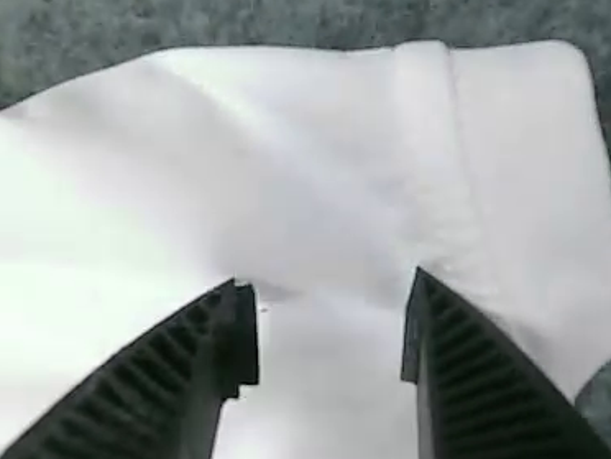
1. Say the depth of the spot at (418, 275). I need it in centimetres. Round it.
Approximately 13 cm.
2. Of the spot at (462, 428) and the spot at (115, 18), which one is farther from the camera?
The spot at (115, 18).
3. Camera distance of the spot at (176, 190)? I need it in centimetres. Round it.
Approximately 13 cm.
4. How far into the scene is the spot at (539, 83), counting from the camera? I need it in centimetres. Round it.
Approximately 12 cm.
